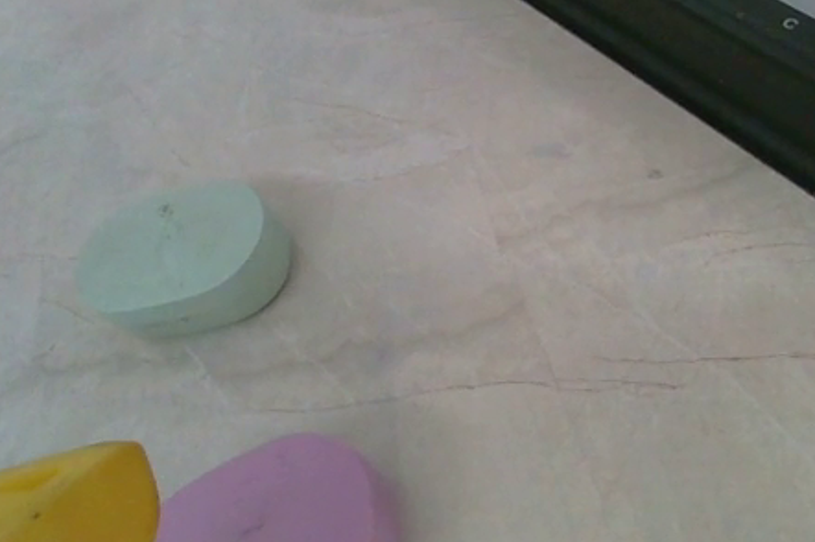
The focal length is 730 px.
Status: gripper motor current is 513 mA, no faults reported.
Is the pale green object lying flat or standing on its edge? Lying flat
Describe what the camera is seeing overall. A pale, marble-patterned surface fills most of the view, with a rounded pale green object resting on it. A pinkish-purple object and a yellow one are partly visible along the bottom edge. A black bar or edge cuts across the top right corner.
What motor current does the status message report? The status message reports a gripper motor current of 513 mA.
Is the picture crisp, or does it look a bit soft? It looks a bit soft, with fine details slightly blurred.
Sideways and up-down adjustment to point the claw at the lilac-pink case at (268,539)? 51 millimeters left, 59 millimeters down
